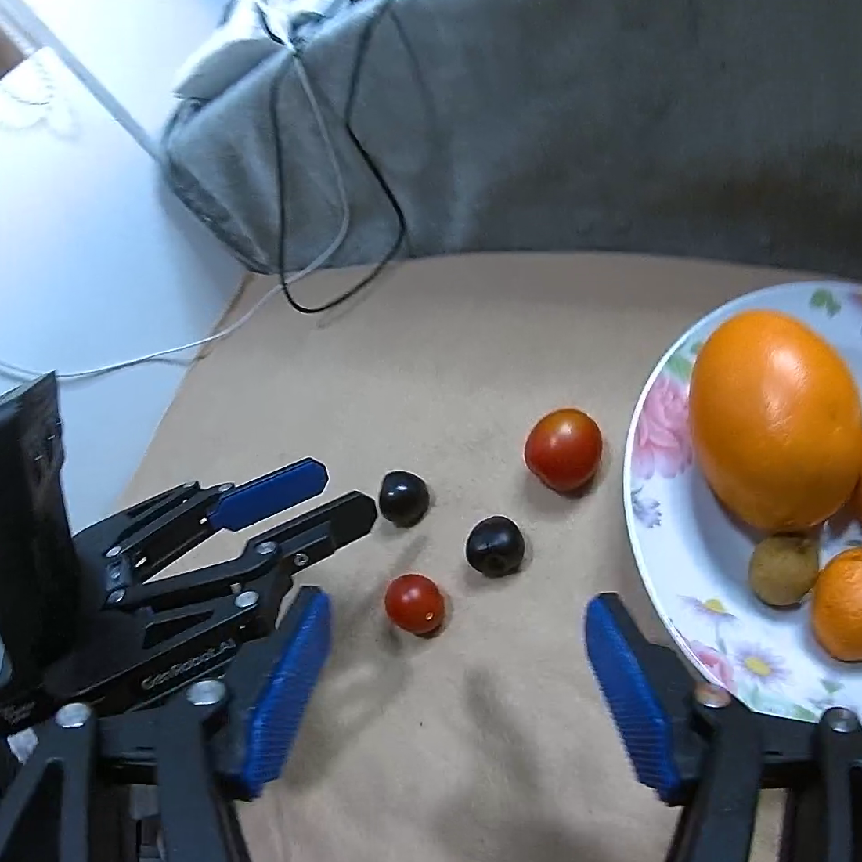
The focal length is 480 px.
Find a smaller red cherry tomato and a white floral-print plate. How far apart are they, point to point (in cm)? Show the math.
Smaller red cherry tomato: at (412, 600), depth: about 18.6 cm
White floral-print plate: at (690, 550), depth: about 14.7 cm
Difference across the image: about 9.9 cm
Depth difference = 18.6 - 14.7 = 3.9 cm
Total distance = sqrt(difference across the image^2 + depth difference^2) = sqrt(9.9^2 + 3.9^2) = 10.6 cm
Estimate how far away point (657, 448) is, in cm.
16.4
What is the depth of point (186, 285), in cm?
39.9
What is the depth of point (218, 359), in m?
0.410
